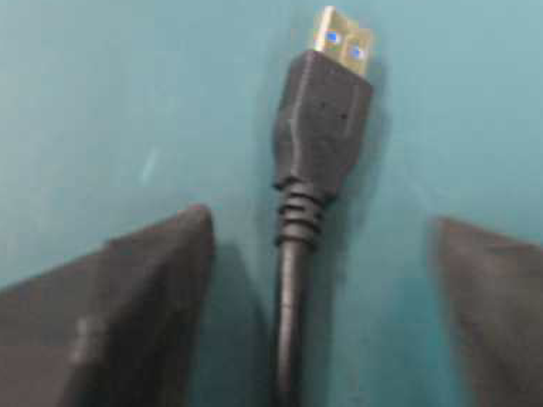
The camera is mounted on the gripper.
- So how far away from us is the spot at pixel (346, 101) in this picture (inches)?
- 6.9 inches
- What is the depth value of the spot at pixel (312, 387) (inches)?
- 6.6 inches
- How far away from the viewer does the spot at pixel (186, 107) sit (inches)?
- 6.8 inches
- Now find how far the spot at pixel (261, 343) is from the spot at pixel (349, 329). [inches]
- 0.7 inches
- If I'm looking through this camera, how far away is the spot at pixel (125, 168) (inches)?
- 6.5 inches
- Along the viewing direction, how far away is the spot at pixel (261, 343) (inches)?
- 6.6 inches
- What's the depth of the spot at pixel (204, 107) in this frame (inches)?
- 6.8 inches
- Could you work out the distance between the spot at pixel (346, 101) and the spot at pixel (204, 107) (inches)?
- 1.1 inches
